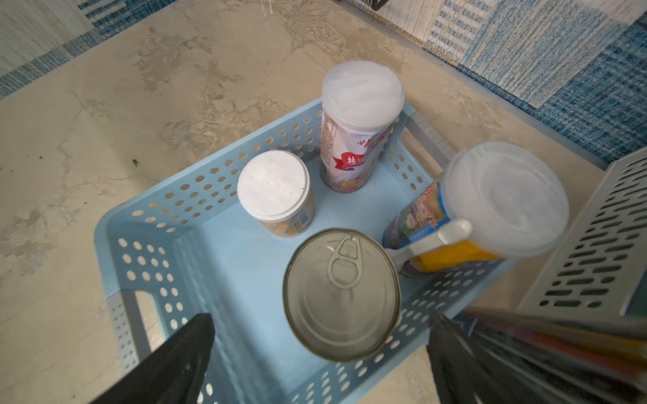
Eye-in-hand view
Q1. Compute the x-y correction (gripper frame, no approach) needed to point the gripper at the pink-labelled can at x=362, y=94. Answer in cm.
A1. 3.4 centimetres right / 7.7 centimetres up

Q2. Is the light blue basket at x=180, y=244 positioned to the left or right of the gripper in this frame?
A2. left

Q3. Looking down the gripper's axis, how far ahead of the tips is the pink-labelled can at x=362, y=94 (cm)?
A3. 14.0 centimetres

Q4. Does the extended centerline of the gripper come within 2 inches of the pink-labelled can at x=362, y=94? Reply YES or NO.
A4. NO

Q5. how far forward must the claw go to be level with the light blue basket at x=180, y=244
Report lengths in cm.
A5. 15.2 centimetres

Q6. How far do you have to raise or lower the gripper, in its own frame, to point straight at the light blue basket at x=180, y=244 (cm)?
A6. 7.3 centimetres down

